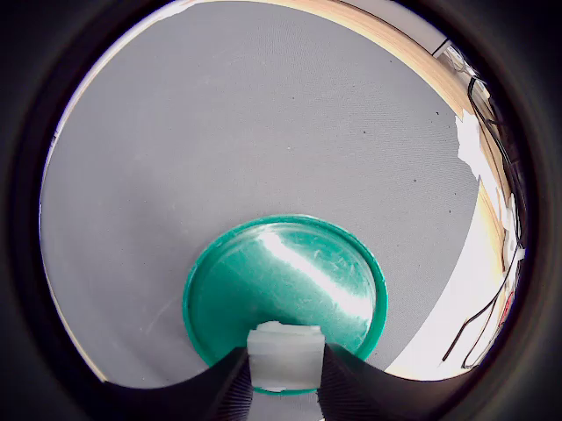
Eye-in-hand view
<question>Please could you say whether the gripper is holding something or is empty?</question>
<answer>Holding a white object</answer>
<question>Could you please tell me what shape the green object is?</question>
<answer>The green object is round, like a shallow disc.</answer>
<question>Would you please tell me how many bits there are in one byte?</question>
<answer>Eight bits</answer>
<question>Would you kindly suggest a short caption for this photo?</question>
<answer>Gripper with a white block above a green dish</answer>
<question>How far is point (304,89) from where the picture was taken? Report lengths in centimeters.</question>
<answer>10.6</answer>
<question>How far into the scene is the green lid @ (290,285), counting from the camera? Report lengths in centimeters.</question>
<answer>9.4</answer>
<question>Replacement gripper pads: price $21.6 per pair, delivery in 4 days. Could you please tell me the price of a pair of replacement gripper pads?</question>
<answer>$21.6</answer>
